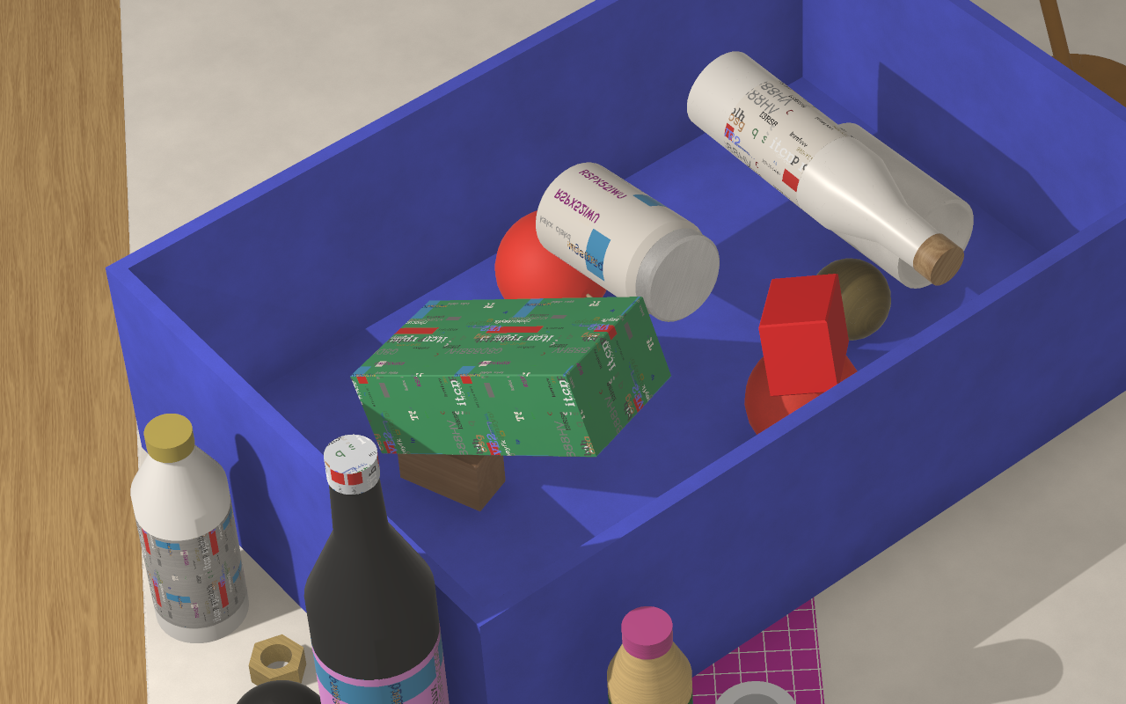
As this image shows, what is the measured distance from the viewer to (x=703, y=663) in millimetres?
2115

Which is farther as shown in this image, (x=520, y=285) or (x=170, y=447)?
(x=520, y=285)

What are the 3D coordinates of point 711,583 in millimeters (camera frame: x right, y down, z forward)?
(92, 144, 2068)

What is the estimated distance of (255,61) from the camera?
2568mm

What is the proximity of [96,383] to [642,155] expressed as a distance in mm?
1106

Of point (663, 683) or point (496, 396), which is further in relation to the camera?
point (496, 396)

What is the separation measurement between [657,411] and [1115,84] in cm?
46.2

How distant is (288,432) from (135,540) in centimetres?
122.5

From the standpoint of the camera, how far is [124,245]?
3539 mm

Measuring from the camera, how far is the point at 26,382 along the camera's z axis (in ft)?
11.161

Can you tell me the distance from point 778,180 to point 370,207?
0.278 m

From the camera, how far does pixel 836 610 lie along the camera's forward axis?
2152 millimetres

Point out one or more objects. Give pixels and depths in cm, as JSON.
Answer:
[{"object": "bottle", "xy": [815, 162], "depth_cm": 223.5}, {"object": "box", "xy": [512, 377], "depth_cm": 209.4}]

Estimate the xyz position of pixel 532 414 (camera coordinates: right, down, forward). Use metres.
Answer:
(-0.019, 0.039, 2.102)

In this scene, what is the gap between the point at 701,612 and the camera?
6.824ft

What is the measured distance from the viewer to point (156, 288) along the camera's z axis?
86.12 inches

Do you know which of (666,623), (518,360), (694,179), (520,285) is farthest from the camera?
(694,179)

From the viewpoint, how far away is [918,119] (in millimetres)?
2413
